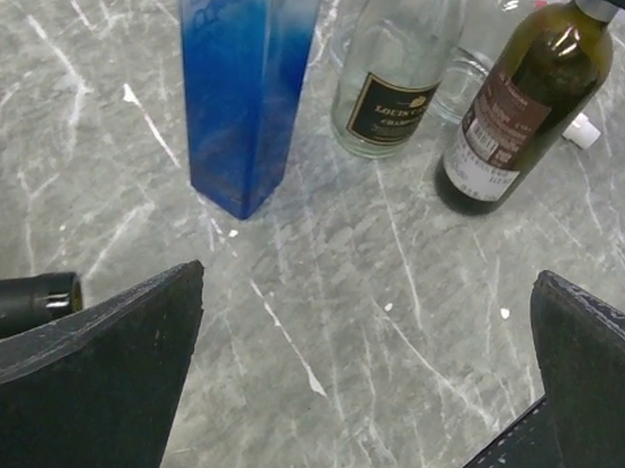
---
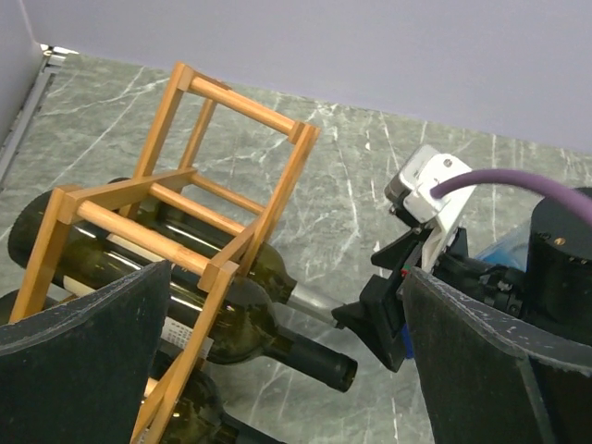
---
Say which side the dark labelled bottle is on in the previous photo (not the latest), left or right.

right

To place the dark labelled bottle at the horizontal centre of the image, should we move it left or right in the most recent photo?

right

